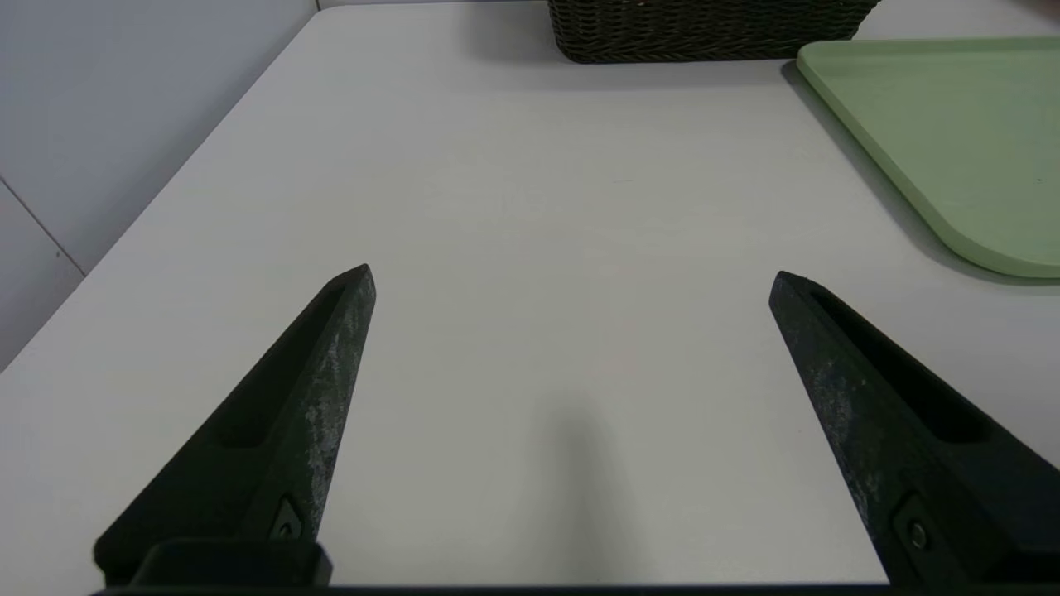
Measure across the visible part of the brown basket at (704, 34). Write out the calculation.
Real size ≈ 23.7 cm
Edges: (553, 32), (856, 32)
Size in pixels = 856 - 553 = 303 px
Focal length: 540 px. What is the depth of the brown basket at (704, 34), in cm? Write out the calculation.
Distance = focal length * real size / size in pixels = 540 * 23.7 / 303 = 42.2 cm
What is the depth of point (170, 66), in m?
0.342
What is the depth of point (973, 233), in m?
0.262
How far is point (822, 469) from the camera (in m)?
0.180
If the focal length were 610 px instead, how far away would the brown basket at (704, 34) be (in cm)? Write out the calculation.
Distance = focal length * real size / size in pixels = 610 * 23.7 / 303 = 47.7 cm
